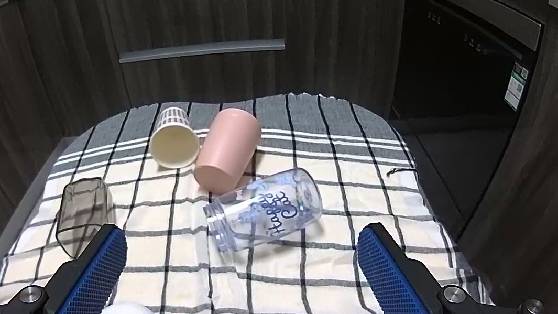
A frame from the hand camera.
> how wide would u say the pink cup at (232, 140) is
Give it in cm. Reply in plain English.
The pink cup at (232, 140) has a width of 6.4 cm.
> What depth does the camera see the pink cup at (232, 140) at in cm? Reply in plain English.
The pink cup at (232, 140) appears at a camera distance of 42.5 cm.
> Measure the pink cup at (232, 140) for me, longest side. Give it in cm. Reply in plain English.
The length of the pink cup at (232, 140) is about 11.9 cm.
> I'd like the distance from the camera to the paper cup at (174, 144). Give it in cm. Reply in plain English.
In camera coordinates, the paper cup at (174, 144) has a depth of 46.4 cm.
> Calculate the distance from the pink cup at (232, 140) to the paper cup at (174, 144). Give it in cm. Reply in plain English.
Straight-line distance, the pink cup at (232, 140) to the paper cup at (174, 144): 9.4 cm.
